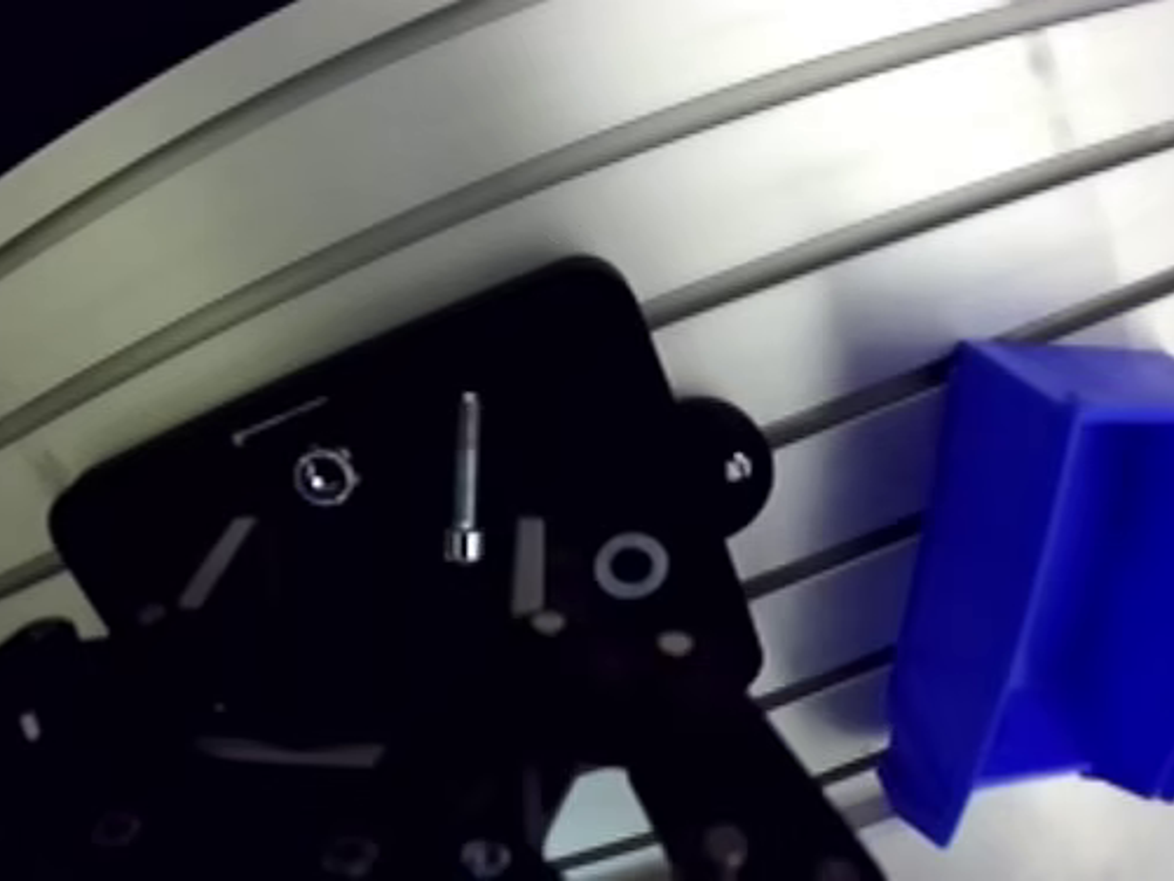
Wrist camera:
The hex nut at (x=319, y=474), when compared with the blue bin at (x=1086, y=586) in the photo, sits on the left.
the location of the black tray at (x=572, y=352) relative to the washer at (x=631, y=563), in camera left/right, up/down, forward/back: 1.9 centimetres to the left, 6.2 centimetres up and 3.0 centimetres back
The blue bin at (x=1086, y=586) is the target; the vertical direction the black tray at (x=572, y=352) needs to travel in the image is down.
